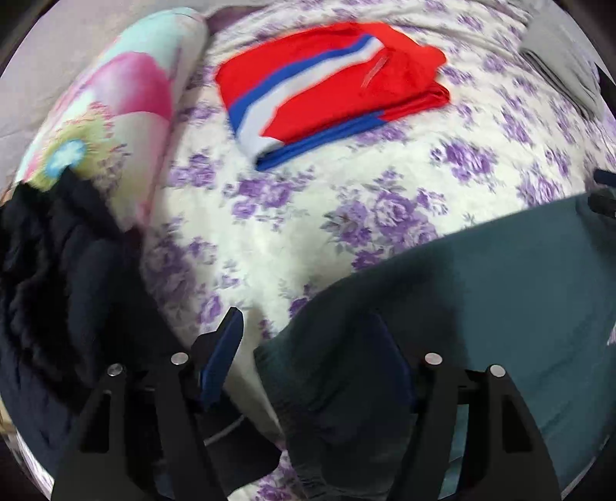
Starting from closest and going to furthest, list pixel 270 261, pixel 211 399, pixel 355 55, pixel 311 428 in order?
1. pixel 211 399
2. pixel 311 428
3. pixel 270 261
4. pixel 355 55

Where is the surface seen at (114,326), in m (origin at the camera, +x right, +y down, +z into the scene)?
(-0.084, 0.032, 0.076)

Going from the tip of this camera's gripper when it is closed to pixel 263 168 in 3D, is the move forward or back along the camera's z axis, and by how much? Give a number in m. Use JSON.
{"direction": "forward", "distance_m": 0.036}

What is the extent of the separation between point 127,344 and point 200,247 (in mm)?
84

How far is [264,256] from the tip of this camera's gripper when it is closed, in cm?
4.3

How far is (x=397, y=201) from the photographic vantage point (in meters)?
0.142

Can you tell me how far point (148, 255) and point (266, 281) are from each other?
0.293 ft

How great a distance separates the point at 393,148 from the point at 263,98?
0.126 m

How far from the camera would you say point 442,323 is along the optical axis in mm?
109

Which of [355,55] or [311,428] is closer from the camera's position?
[311,428]

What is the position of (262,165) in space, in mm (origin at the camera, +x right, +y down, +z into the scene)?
(-32, -66, 167)

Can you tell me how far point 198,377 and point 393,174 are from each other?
0.160 metres

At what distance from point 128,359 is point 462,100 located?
1.101 ft

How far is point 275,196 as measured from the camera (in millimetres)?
157

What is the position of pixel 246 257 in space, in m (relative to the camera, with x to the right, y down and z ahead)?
(-0.037, 0.002, 0.145)

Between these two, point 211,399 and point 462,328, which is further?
point 462,328

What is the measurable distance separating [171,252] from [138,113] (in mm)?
119

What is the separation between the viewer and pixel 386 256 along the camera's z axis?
0.440 feet

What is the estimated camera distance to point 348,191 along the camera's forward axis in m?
0.150

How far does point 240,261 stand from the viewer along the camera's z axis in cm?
14.4

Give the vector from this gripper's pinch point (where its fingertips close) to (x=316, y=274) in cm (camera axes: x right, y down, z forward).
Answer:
(0.7, -2.3, 0.7)

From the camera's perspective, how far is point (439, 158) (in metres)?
0.149

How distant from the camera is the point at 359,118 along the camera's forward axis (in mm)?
169

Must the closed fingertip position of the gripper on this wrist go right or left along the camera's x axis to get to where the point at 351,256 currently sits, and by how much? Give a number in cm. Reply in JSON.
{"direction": "right", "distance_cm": 2.7}

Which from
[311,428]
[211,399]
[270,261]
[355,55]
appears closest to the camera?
[211,399]

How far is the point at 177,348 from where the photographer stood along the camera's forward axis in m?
0.105

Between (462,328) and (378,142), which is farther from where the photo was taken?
(378,142)
